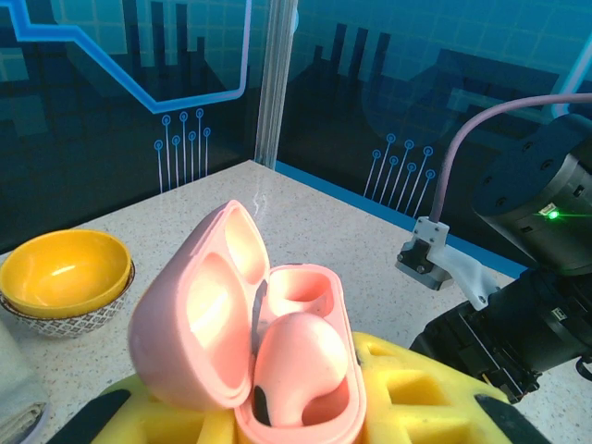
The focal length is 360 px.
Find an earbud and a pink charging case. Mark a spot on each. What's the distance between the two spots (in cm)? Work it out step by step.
Earbud: at (301, 364), depth ≈ 5.3 cm
Pink charging case: at (190, 332), depth ≈ 4.9 cm
Offset in the image plane ≈ 1.6 cm
Depth offset = 5.3 − 4.9 = 0.4 cm
Total distance = √(offset in the image plane² + depth offset²) = √(1.6² + 0.4²) = 1.6 cm
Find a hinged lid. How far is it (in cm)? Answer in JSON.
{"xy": [196, 314], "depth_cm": 5.8}
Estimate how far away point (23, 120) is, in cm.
42.3
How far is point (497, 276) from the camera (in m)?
0.58
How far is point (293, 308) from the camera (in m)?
0.09
